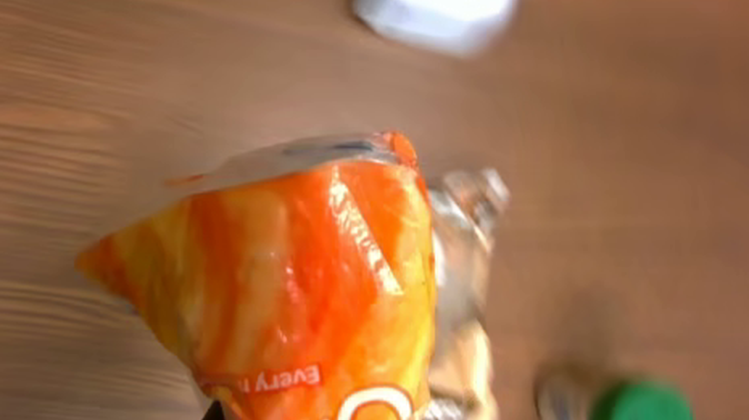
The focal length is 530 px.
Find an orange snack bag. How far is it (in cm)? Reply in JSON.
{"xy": [271, 274], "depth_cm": 6.7}
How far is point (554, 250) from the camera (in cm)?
44.0
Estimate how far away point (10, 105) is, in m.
0.360
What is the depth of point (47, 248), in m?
0.362
